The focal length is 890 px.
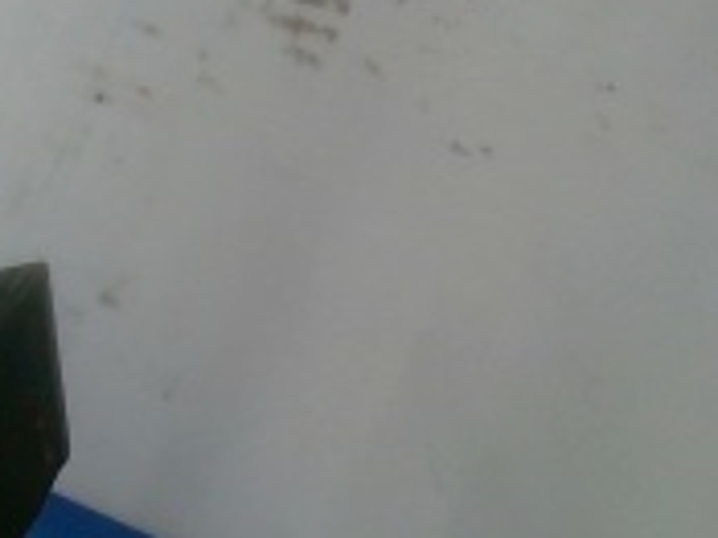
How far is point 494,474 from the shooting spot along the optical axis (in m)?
0.339

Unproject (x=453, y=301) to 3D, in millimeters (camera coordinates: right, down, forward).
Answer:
(35, 12, 338)

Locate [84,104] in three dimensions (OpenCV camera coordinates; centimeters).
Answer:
(-10.5, -6.2, 33.6)

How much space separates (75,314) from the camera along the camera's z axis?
337mm

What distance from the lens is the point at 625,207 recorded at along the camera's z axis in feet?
1.107

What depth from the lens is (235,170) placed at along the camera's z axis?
336 millimetres

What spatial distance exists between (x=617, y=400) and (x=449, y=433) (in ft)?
0.213

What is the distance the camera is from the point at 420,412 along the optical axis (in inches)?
13.32

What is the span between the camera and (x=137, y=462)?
0.338 metres

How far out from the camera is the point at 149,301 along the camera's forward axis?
0.337 m

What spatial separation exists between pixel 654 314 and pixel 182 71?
201 mm

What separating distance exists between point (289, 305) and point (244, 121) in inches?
2.83

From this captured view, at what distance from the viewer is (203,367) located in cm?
33.8

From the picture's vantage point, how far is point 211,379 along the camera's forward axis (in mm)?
338

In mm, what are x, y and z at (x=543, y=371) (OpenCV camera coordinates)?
(70, 39, 339)

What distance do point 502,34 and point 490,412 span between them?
0.468 feet

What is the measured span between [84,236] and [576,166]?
0.618 ft

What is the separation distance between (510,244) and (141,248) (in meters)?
0.140
